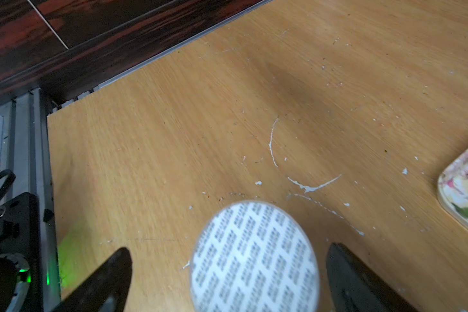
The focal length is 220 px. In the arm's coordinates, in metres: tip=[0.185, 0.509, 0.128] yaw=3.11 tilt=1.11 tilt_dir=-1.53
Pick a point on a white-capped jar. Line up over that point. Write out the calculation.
White-capped jar: pixel (254, 264)
Where the gripper would land: (226, 257)
Offset right in the picture: about 0.012 m
Offset up in the picture: about -0.003 m
Picture right, in the arm's axes = (cos(yaw), sin(yaw)) = (cos(3.11), sin(3.11)) = (-1.000, 0.032)
Picture up, in the arm's axes = (-sin(yaw), cos(yaw)) = (-0.032, -1.000)
Move = offset right * picture right + offset up * picture up = 0.012 * (-1.000, 0.032) + (-0.003) * (-0.032, -1.000) = (-0.012, 0.003) m
Target = tip + move = (0.185, 0.509) + (-0.012, 0.003) = (0.173, 0.512) m
Distance to move = sqrt((-0.012)^2 + 0.003^2) = 0.012 m
Already lined up (within 0.02 m)? 0.012 < 0.02, so yes
